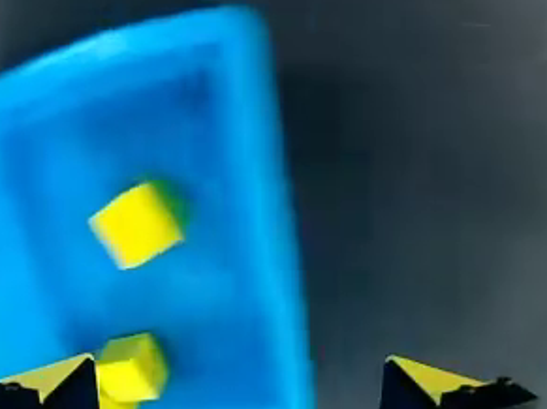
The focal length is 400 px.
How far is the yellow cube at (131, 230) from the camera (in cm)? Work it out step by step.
True size ≈ 3.8 cm
Edge pixels: (106, 247), (173, 202)
Size in pixels = √((173 - 106)² + (247 - 202)²) = 81 px
Depth = focal length · true size / size in pixels = 400 · 3.8 / 81 = 18.8 cm
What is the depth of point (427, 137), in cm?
17.9
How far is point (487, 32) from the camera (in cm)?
15.7
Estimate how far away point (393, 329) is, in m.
0.21
